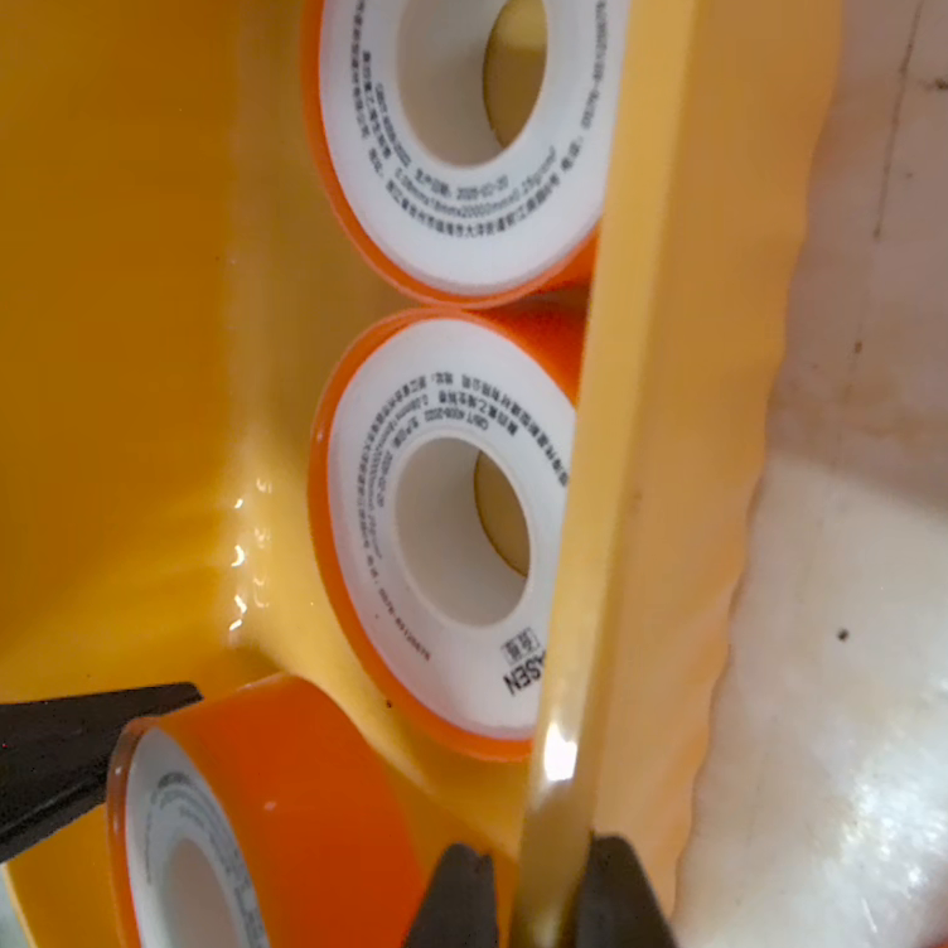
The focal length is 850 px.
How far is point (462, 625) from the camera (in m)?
0.148
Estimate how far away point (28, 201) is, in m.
0.180
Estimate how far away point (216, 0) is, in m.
0.188
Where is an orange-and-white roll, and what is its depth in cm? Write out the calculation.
Position in the image: (440, 440)
Endpoints: (414, 722), (455, 312)
Size in pixels = sqrt((455 - 414)^2 + (722 - 312)^2) = 412 px
Real size: about 7.1 cm
Distance from the camera = focal length * real size / size in pixels = 850 * 7.1 / 412 = 14.6 cm
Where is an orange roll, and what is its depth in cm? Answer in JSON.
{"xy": [272, 855], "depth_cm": 12.2}
